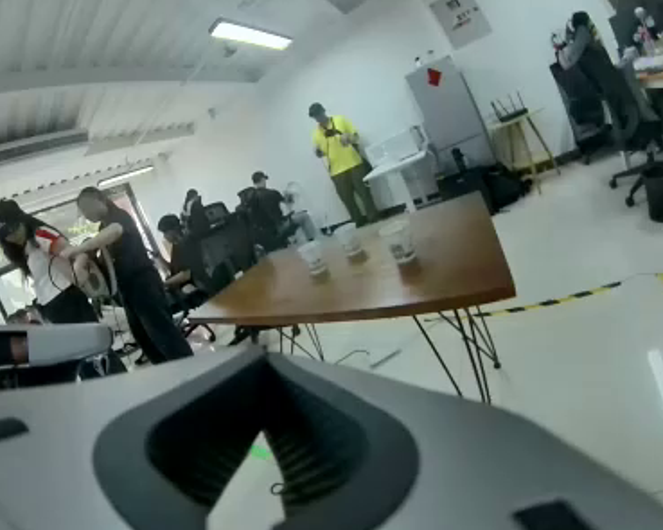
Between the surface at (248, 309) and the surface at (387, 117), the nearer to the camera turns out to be the surface at (248, 309).
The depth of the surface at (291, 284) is 0.9m.
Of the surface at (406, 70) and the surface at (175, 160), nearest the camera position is the surface at (406, 70).
